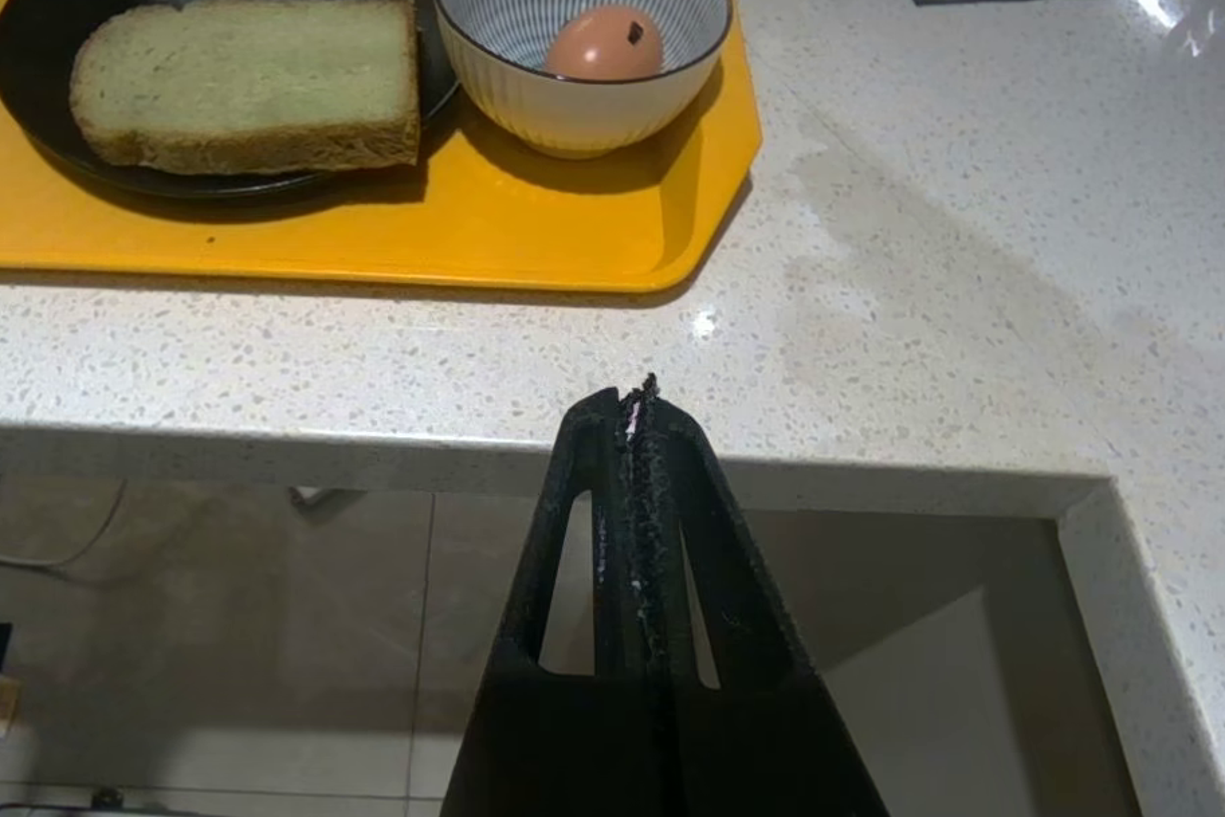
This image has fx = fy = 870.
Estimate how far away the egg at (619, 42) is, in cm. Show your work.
True size: about 4.3 cm
Edges: (554, 42), (662, 42)
Size in the image = 662 - 554 = 108 px
Distance = focal length * true size / size in the image = 870 * 4.3 / 108 = 34.6 cm
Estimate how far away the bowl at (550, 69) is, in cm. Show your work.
True size: about 9.8 cm
Edges: (455, 69), (714, 69)
Size in the image = 714 - 455 = 259 px
Distance = focal length * true size / size in the image = 870 * 9.8 / 259 = 32.9 cm
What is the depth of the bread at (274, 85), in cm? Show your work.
True size: about 13.5 cm
Edges: (71, 87), (416, 84)
Size in the image = sqrt((416 - 71)^2 + (87 - 84)^2) = 345 px
Distance = focal length * true size / size in the image = 870 * 13.5 / 345 = 34.0 cm
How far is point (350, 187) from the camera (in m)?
0.357
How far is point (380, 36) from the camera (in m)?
0.360
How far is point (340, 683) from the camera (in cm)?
109.7
